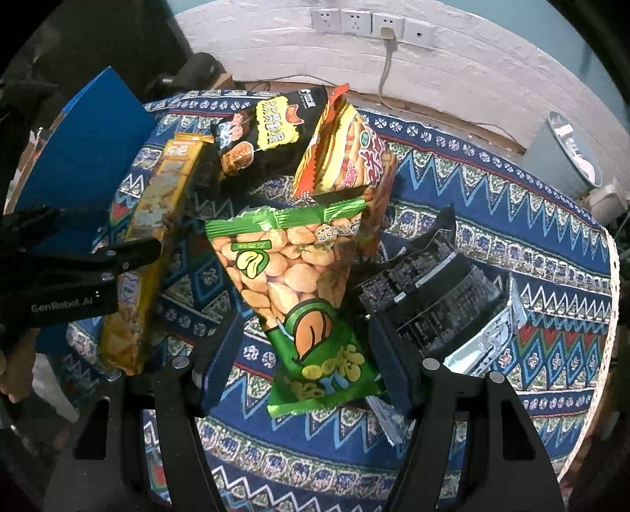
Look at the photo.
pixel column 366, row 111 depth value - 18.2 centimetres
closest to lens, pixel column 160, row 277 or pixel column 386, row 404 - pixel column 386, row 404
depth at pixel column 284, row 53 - 59.5 centimetres
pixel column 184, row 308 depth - 17.4 centimetres
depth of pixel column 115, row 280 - 8.9 centimetres
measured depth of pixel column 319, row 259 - 10.8 centimetres
